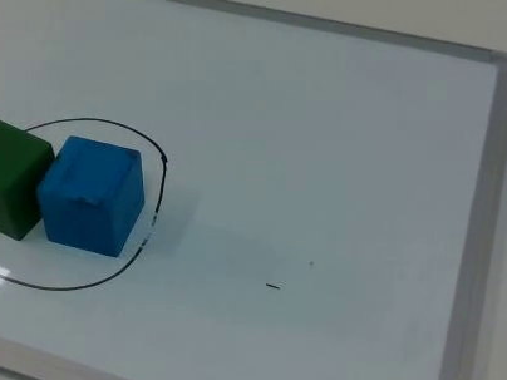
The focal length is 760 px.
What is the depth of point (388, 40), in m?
0.63
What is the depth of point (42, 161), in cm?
47.4
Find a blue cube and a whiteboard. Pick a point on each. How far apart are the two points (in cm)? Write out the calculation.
Blue cube: pixel (92, 188), depth ≈ 45.1 cm
Whiteboard: pixel (290, 301), depth ≈ 46.0 cm
Difference in the image plane ≈ 13.6 cm
Depth difference = 46.0 − 45.1 = 0.9 cm
Total distance = √(difference in the image plane² + depth difference²) = √(13.6² + 0.9²) = 13.6 cm
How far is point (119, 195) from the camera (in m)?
0.46
